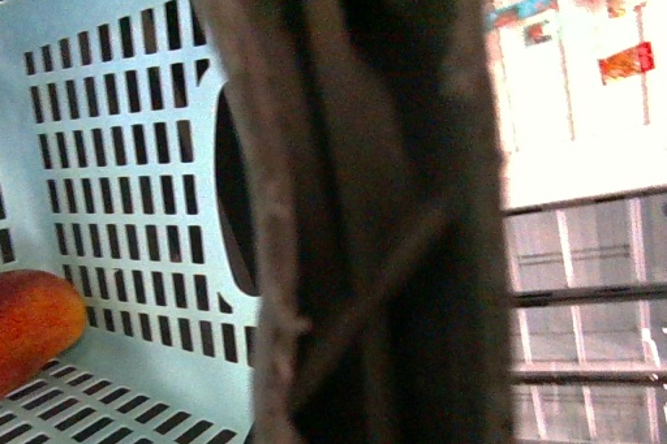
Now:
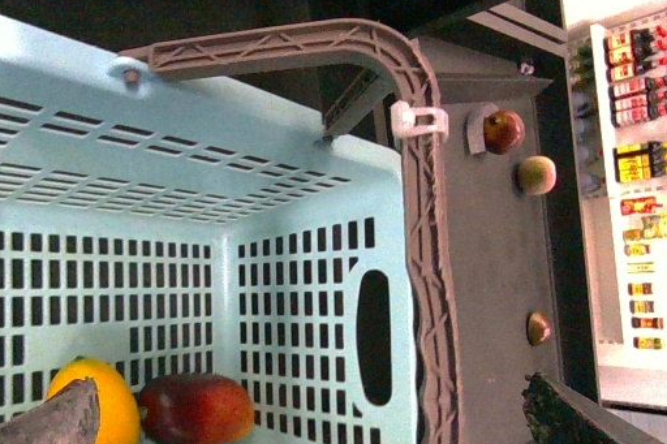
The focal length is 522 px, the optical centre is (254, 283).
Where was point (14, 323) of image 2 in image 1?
out of view
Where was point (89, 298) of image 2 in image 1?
out of view
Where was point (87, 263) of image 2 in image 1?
out of view
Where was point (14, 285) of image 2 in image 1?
out of view
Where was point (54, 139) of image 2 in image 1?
out of view
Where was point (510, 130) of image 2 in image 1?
out of view
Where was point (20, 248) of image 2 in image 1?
out of view
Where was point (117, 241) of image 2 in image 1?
out of view
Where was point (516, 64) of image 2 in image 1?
out of view
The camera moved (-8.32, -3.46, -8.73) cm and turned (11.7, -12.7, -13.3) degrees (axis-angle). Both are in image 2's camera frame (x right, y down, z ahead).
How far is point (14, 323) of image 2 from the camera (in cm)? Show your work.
In image 1: out of view, so can't triangulate
Estimated depth: about 37.6 cm
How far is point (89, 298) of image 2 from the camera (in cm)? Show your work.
In image 1: out of view, so can't triangulate
Estimated depth: about 41.5 cm
